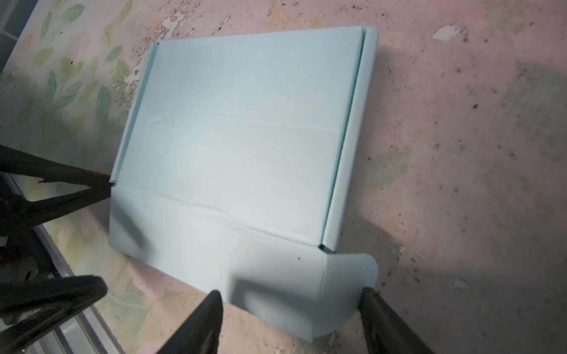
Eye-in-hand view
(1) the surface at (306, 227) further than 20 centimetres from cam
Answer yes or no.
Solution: no
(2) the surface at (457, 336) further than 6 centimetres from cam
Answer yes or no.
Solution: yes
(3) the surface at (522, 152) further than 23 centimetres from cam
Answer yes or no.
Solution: no
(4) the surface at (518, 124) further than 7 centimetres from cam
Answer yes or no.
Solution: yes
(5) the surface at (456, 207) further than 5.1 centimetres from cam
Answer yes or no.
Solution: yes
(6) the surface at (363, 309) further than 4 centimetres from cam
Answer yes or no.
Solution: yes
